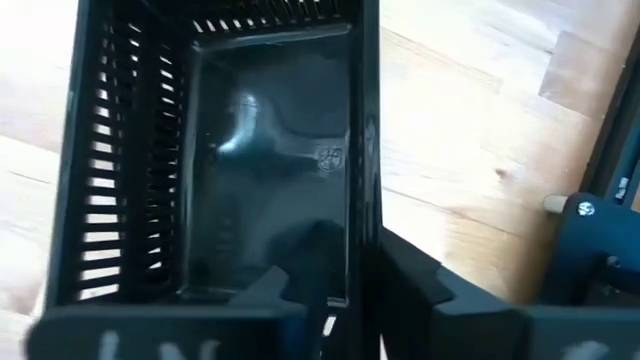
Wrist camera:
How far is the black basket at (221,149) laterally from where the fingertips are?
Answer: Left: 0.066 m
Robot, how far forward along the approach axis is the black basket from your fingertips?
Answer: 0.084 m
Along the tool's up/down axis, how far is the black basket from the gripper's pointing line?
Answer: Up: 0.006 m
